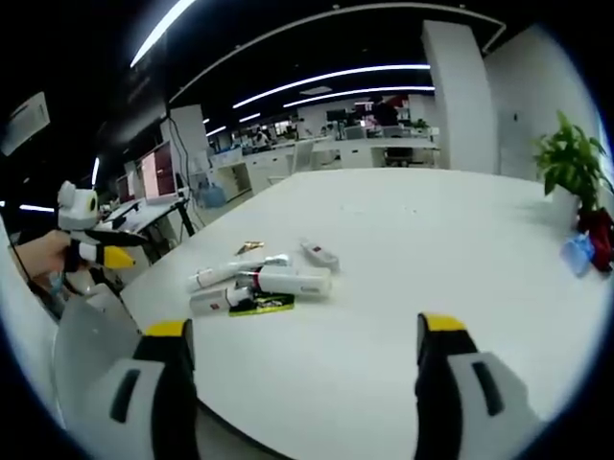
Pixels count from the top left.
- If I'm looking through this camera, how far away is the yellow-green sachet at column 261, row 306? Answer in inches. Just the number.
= 12.4
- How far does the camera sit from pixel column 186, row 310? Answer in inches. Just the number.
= 12.7
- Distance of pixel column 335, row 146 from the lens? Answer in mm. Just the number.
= 2543
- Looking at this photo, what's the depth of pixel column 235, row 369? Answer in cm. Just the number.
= 21.0
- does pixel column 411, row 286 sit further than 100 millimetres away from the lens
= Yes
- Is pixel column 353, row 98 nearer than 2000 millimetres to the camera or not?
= No
